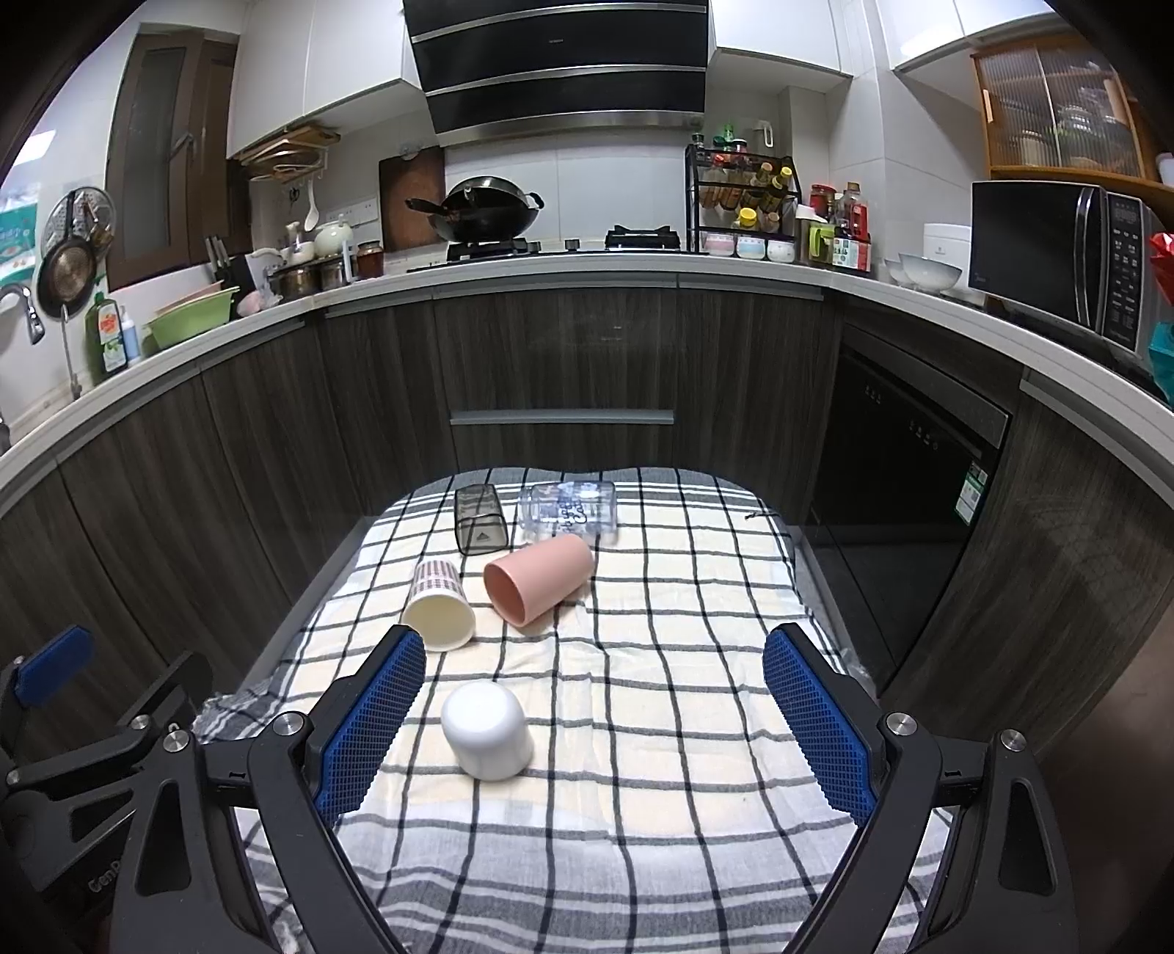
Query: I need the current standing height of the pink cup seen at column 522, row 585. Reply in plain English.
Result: I'd say 0.070 meters.
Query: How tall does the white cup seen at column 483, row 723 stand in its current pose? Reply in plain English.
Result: It stands 0.067 meters high.
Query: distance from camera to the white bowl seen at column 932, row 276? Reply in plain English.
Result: 0.650 meters from the camera.
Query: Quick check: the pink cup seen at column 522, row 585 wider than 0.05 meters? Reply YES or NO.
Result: YES
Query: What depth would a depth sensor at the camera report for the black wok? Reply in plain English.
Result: The depth is 1.005 meters.
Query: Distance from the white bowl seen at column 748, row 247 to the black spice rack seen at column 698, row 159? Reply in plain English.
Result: Straight line: 0.337 meters.
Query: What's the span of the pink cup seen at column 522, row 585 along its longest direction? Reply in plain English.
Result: Somewhere around 0.123 meters.
